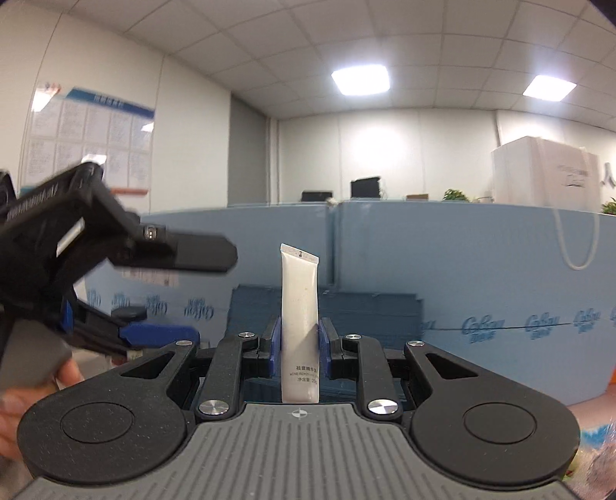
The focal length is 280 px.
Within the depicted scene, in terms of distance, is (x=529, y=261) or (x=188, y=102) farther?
(x=188, y=102)

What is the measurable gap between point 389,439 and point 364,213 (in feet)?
0.87

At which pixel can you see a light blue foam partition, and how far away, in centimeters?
[462, 269], 26.8 centimeters

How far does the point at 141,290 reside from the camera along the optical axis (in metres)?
0.41

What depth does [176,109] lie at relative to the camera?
2.35m

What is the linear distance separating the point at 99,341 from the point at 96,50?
2.49 meters

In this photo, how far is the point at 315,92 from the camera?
321.3 cm

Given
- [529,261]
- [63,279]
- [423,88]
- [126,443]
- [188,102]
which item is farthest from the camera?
[423,88]

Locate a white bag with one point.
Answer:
(546,172)

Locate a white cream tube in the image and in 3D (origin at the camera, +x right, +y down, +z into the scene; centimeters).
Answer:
[299, 323], at (0.1, 3.1, 12.7)

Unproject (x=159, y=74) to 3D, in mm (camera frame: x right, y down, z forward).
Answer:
(-1270, -1677, 2054)

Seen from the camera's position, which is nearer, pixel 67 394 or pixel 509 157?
pixel 67 394

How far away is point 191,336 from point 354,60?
3057 millimetres

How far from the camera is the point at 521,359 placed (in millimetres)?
250

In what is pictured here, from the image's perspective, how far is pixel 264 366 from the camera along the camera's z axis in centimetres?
8.9

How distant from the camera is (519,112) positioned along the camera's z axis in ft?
9.08

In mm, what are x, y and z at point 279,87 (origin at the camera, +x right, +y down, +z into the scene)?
(-217, -2041, 3063)

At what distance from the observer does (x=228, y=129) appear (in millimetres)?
3198

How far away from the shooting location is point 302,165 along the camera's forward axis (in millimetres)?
4123

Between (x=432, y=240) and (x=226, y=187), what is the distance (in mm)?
3242
